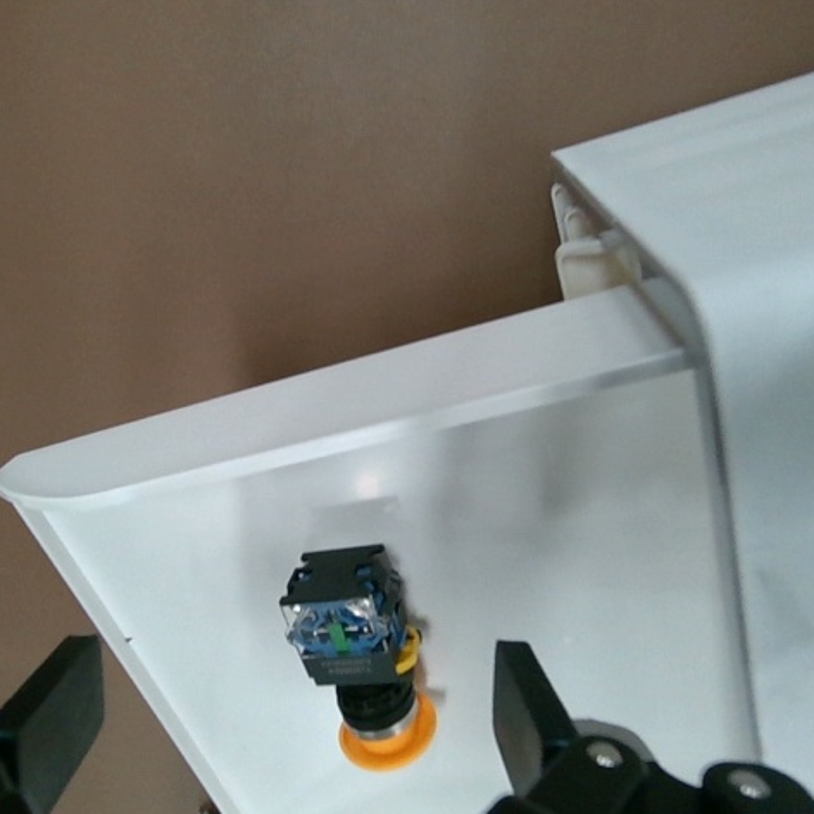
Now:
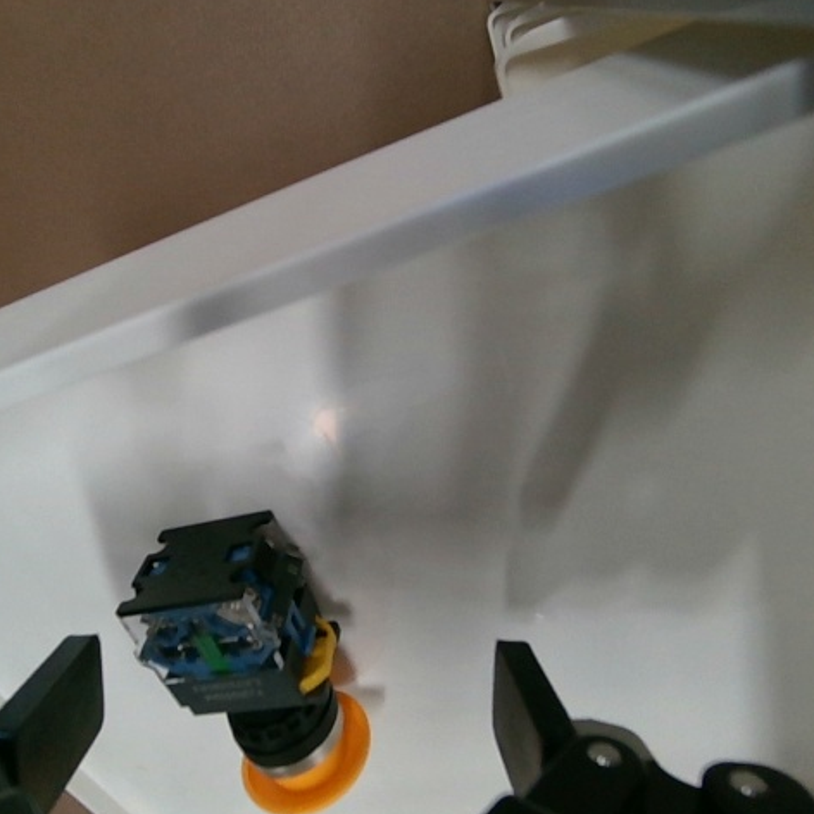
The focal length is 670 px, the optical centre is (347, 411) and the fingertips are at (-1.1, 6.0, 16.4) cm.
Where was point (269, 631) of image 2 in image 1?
[381, 624]
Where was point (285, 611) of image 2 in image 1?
[390, 613]
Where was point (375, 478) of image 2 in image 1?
[459, 528]
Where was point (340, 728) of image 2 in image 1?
[415, 712]
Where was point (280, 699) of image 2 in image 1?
[381, 676]
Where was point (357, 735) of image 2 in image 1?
[426, 720]
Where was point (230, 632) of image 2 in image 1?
[354, 622]
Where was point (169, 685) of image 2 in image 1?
[304, 659]
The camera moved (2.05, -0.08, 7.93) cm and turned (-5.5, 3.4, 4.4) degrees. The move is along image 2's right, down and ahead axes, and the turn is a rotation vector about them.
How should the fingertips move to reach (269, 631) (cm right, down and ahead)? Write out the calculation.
Match in image 1: (381, 624)
Lens distortion: small
Without the rotation = (381, 624) rotated by (5.5, -3.4, -4.4) degrees = (354, 553)
Parallax in x = 354 - 269 = 85 px
Pixels from centre = 354 - 347 = 7 px
Depth = (focal length * move right - pixels from centre * move ahead) / parallax = (670 * 2.05 - 7 * 7.93) / 85 = (1373.5 - 55.51) / 85 = 1317.99 / 85 = 15.5 cm
Right of the camera = (x - centre x) * depth / focal length = (269 - 347) * 15.5 / 670 = -1.8 cm
Down from the camera = (y - centre y) * depth / focal length = (631 - 411) * 15.5 / 670 = 5.1 cm
From the fingertips = (right, down, depth) - fingertips = (-1.8, 5.1, 15.5) - (-1.1, 6.0, 16.4) = (-0.7, -0.9, -0.9) cm
If I closed now, would that point be between the fingertips? yes
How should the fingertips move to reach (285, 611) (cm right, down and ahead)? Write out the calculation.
Match in image 1: (390, 613)
Lens distortion: small
Without the rotation = (390, 613) rotated by (5.5, -3.4, -4.4) degrees = (362, 542)
Parallax in x = 362 - 285 = 77 px
Pixels from centre = 362 - 347 = 15 px
Depth = (focal length * move right - pixels from centre * move ahead) / parallax = (670 * 2.05 - 15 * 7.93) / 77 = (1373.5 - 118.95) / 77 = 1254.55 / 77 = 16.3 cm
Right of the camera = (x - centre x) * depth / focal length = (285 - 347) * 16.3 / 670 = -1.5 cm
Down from the camera = (y - centre y) * depth / focal length = (611 - 411) * 16.3 / 670 = 4.9 cm
From the fingertips = (right, down, depth) - fingertips = (-1.5, 4.9, 16.3) - (-1.1, 6.0, 16.4) = (-0.4, -1.1, -0.1) cm
If I closed now, would that point be between the fingertips? maybe
